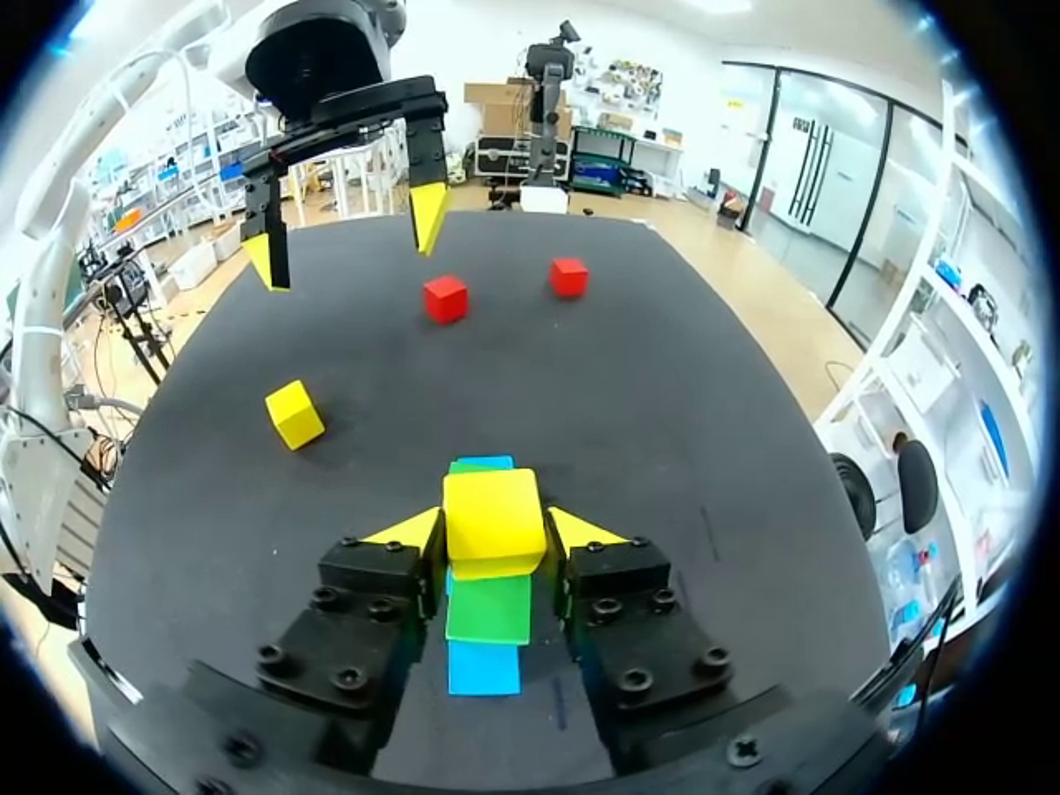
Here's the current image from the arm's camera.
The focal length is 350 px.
Q1. How far is the red cube @ (x=443, y=293) to the yellow cube @ (x=292, y=413) in mm?
A1. Approximately 165 millimeters

Q2. I need the width of the red cube @ (x=443, y=293). Use mm.
A2. Approximately 40 millimeters

Q3. Which of the yellow cube @ (x=292, y=413) and the red cube @ (x=443, y=293) is the camera farther from?
A3. The red cube

